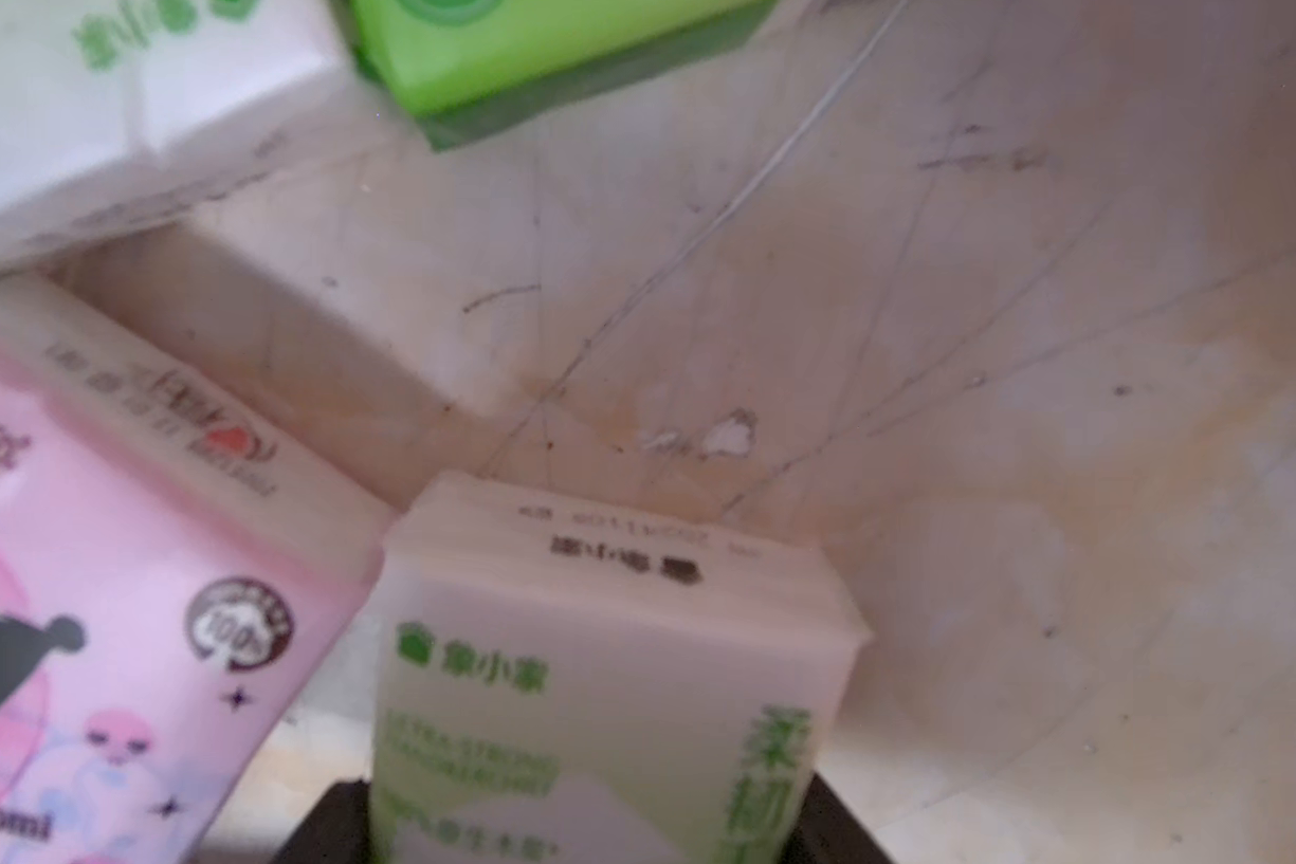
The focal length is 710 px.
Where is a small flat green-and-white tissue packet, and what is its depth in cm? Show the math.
Location: (596, 682)
Edge pixels: (373, 765), (781, 850)
Apparent size = sqrt((781 - 373)^2 + (850 - 765)^2) = 417 px
Physical size ≈ 4.5 cm
Depth = focal length * physical size / apparent size = 710 * 4.5 / 417 = 7.7 cm
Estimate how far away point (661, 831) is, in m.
0.07
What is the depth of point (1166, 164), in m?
0.09
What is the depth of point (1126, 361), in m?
0.09
